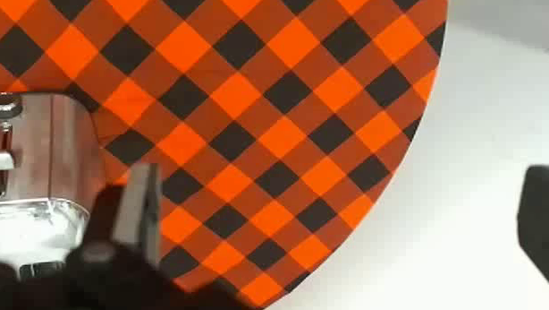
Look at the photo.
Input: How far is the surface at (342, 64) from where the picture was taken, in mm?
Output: 690
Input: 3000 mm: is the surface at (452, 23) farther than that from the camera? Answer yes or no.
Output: no
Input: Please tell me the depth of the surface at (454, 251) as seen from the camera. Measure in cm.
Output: 94.2
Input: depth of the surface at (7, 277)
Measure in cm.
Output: 10.5
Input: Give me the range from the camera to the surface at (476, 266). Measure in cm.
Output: 91.8
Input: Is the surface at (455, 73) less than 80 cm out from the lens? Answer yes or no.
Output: no
